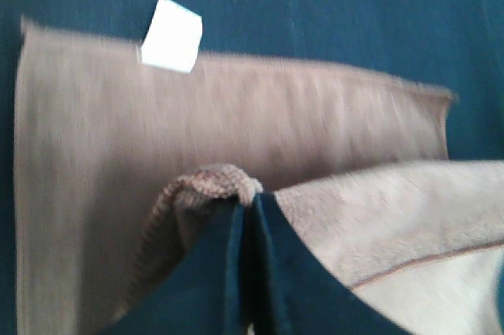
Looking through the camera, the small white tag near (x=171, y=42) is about 24.5cm away.
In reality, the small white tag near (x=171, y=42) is 3.0cm wide.
